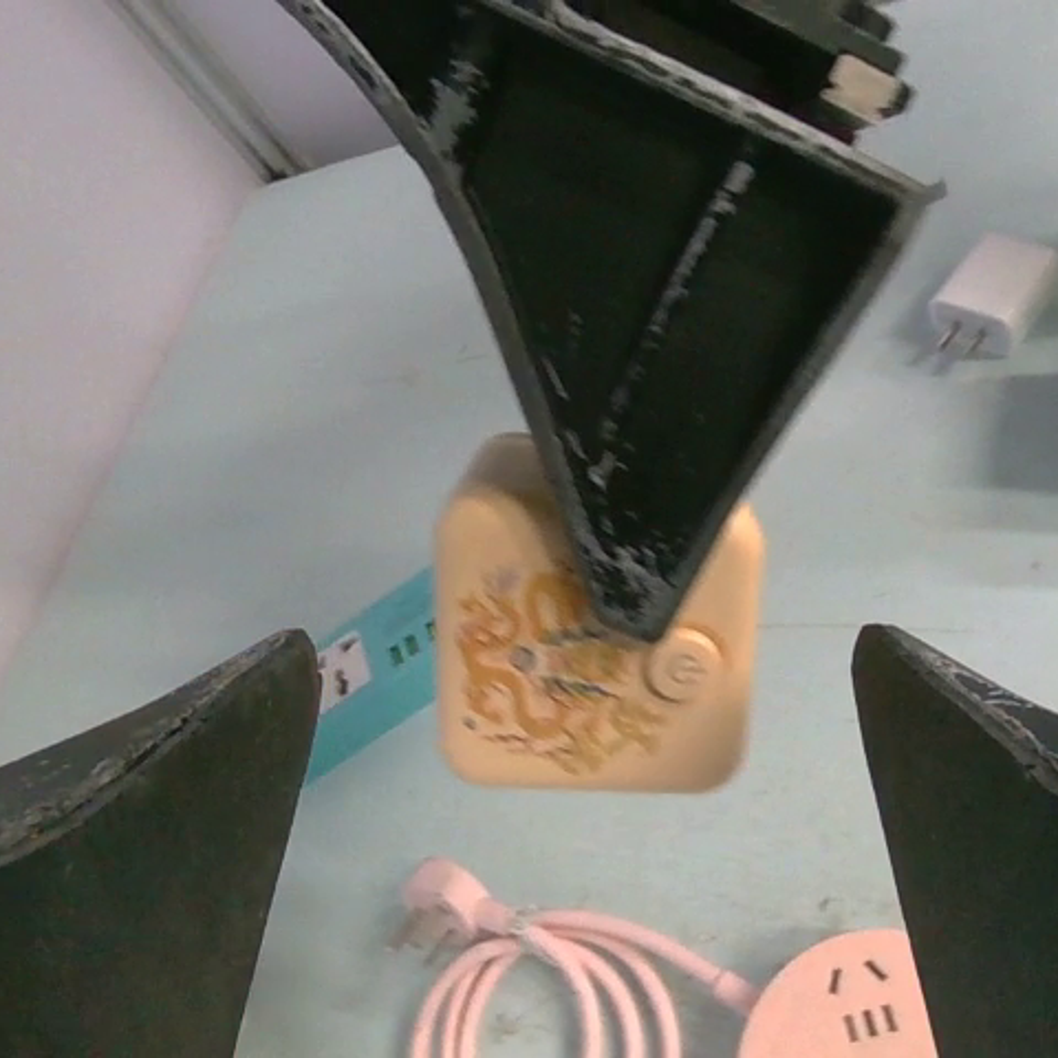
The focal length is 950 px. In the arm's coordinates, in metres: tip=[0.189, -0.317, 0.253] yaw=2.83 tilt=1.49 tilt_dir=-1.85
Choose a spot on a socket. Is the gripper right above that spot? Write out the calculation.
Socket: at (840, 1008)
Spot straight below the gripper: (644, 704)
Gap right in the picture ≈ -0.013 m (as if seen from straight overhead; perspective puts the point's pixel right of the landing spot)
Gap up in the picture ≈ -0.026 m
Picture right, in the arm's axes = (cos(yaw), sin(yaw)) = (cos(2.83), sin(2.83)) = (-0.952, 0.307)
Picture up, in the arm's axes = (-sin(yaw), cos(yaw)) = (-0.307, -0.952)
Move = gap right × picture right + gap up × picture up = -0.013 × (-0.952, 0.307) + (-0.026) × (-0.307, -0.952) = (0.020, 0.021) m
New position = tip + move = (0.189, -0.317) + (0.020, 0.021) = (0.209, -0.296) m
Distance to move = √(0.020² + 0.021²) = 0.029 m
Lined up (within 0.02 m)? 0.029 ≥ 0.02, so no
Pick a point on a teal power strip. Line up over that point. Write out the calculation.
Teal power strip: at (380, 649)
Spot straight below the gripper: (644, 704)
Gap right in the picture ≈ -0.212 m
Gap up in the picture ≈ 0.145 m
Picture right, in the arm's axes = (cos(yaw), sin(yaw)) = (cos(2.83), sin(2.83)) = (-0.952, 0.307)
Picture up, in the arm's axes = (-sin(yaw), cos(yaw)) = (-0.307, -0.952)
Move = gap right × picture right + gap up × picture up = -0.212 × (-0.952, 0.307) + 0.145 × (-0.307, -0.952) = (0.157, -0.203) m
New position = tip + move = (0.189, -0.317) + (0.157, -0.203) = (0.346, -0.520) m
Distance to move = √(0.157² + (-0.203)²) = 0.257 m
Lined up before moving (within 0.02 m)? 0.257 ≥ 0.02, so no
